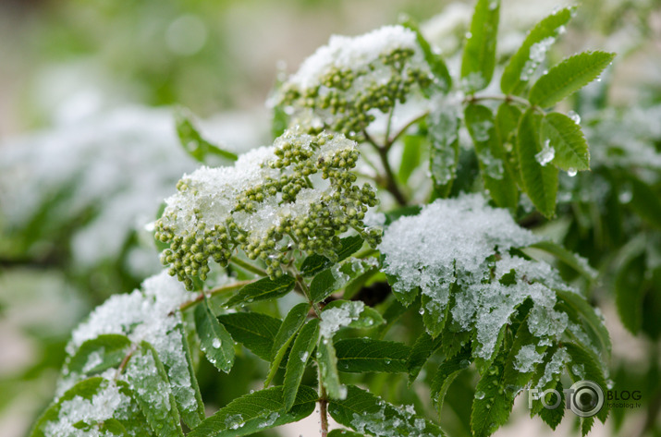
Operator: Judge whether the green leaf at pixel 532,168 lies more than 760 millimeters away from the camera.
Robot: no
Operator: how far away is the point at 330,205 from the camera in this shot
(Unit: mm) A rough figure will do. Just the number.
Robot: 276
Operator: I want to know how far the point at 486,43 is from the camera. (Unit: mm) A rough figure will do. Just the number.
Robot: 340
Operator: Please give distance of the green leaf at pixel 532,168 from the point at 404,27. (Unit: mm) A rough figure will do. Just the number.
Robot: 81
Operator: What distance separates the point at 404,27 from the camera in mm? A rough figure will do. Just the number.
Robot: 346
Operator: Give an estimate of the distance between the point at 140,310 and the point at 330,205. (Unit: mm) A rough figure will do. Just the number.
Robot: 95
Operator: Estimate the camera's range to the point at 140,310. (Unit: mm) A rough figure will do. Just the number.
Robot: 325
